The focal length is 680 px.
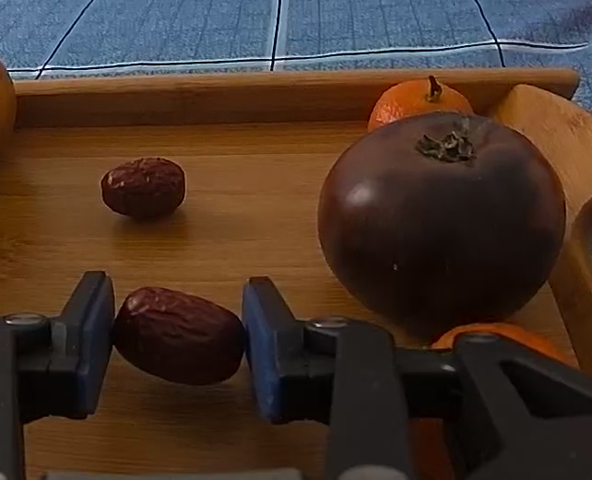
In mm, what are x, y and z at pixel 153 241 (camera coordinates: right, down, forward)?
(-43, 1, 208)

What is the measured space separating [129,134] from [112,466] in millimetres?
139

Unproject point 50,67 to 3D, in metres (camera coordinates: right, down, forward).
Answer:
(-0.117, -0.081, 0.307)

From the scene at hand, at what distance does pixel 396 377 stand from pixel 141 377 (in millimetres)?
101

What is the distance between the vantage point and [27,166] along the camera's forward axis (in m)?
0.236

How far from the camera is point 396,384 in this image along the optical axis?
0.273 feet

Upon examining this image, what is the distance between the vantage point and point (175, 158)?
0.240 metres

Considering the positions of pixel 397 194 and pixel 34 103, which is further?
pixel 34 103

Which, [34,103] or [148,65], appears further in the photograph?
[148,65]

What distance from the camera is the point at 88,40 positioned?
32.6 centimetres

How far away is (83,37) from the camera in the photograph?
32.9cm

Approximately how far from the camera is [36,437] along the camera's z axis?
0.155 meters

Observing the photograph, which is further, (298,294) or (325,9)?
(325,9)

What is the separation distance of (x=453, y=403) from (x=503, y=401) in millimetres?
16

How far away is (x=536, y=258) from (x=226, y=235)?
0.094 meters

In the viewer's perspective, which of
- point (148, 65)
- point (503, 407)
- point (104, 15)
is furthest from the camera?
point (104, 15)

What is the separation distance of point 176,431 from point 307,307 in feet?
0.167

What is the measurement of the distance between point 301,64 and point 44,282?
16.5 cm

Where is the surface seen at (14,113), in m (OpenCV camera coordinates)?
(-0.102, -0.044, 0.232)

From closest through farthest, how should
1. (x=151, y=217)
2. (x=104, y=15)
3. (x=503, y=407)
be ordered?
1. (x=503, y=407)
2. (x=151, y=217)
3. (x=104, y=15)

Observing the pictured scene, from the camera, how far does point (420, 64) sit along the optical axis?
0.305 m

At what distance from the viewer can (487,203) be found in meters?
0.157

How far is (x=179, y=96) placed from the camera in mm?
253
